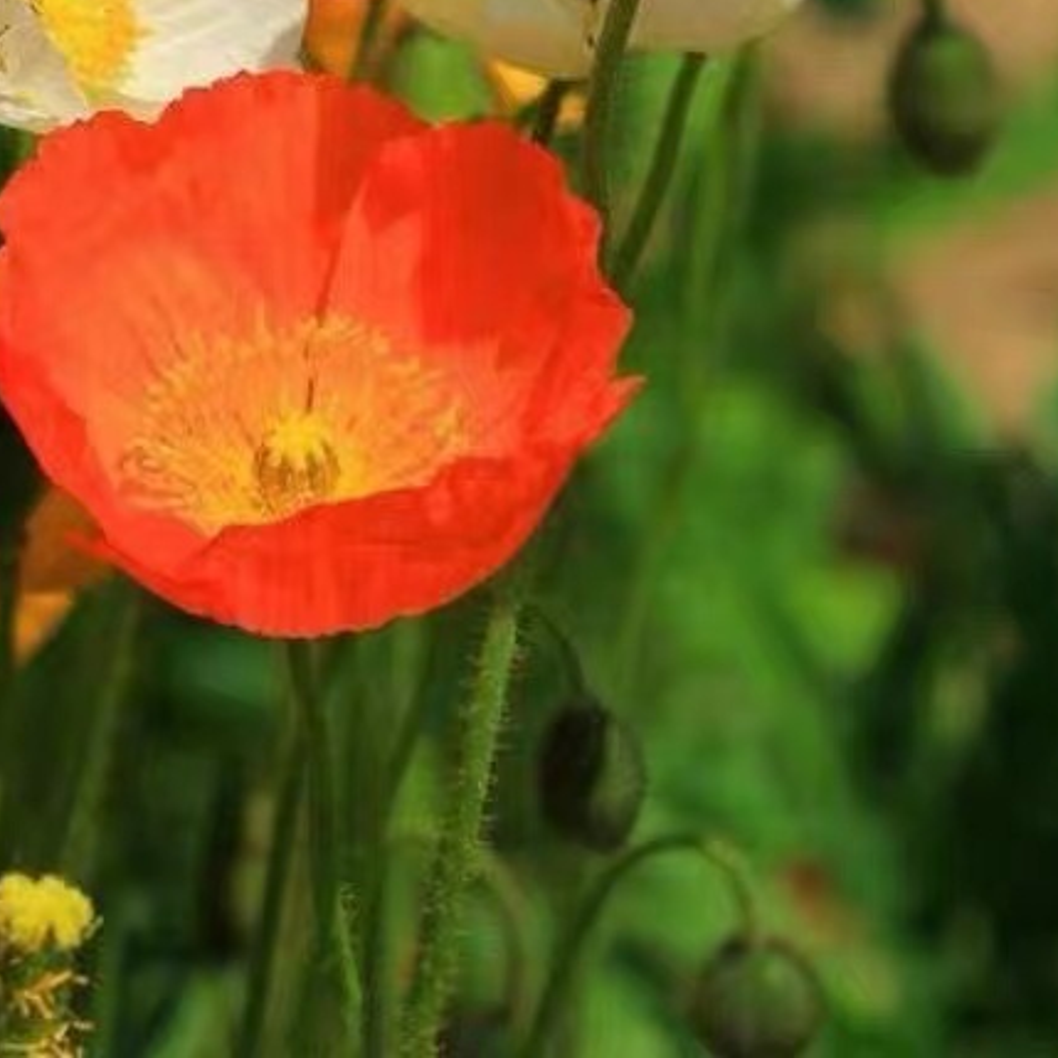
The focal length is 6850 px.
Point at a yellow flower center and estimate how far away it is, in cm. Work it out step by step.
Pixel: (287, 425)
Edge pixels: (122, 452), (457, 395)
Apparent size = sqrt((457 - 122)**2 + (452 - 395)**2) = 340 px
Actual size ~ 3.9 cm
Distance = focal length * actual size / apparent size = 6850 * 3.9 / 340 = 78.6 cm
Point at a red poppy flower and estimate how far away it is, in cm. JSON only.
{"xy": [302, 348], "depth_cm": 78.3}
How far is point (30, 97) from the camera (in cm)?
78.0
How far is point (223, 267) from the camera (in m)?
0.78
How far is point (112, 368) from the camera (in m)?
0.77
